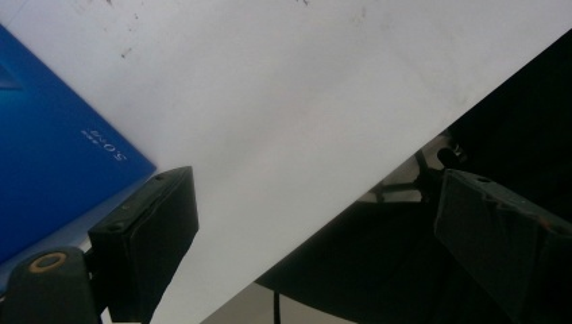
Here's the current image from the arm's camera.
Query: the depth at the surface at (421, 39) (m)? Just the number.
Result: 0.230
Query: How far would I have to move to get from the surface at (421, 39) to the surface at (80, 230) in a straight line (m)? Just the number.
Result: 0.276
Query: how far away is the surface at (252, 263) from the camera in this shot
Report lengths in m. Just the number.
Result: 0.281
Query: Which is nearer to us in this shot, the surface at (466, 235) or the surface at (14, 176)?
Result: surface at (466, 235)
